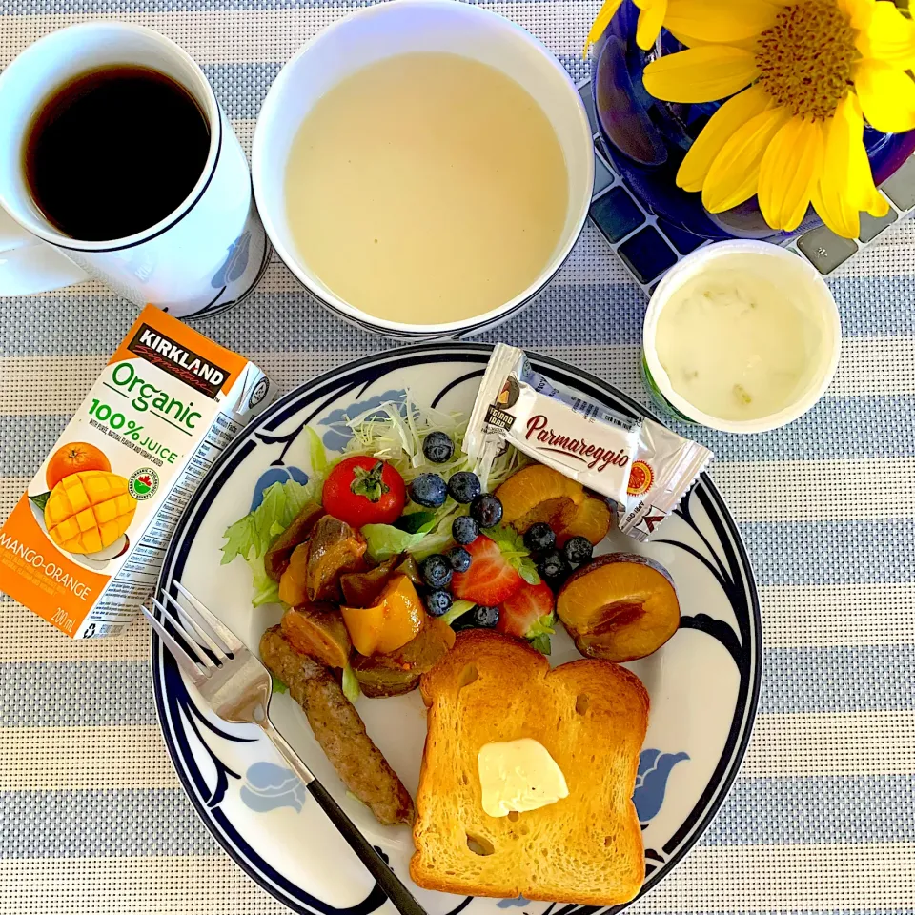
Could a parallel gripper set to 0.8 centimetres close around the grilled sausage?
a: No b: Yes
a
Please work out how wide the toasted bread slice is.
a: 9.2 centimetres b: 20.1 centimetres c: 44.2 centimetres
a
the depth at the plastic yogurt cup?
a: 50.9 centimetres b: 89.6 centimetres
a
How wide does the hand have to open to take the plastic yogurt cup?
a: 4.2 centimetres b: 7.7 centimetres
b
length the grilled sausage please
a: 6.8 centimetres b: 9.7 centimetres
b
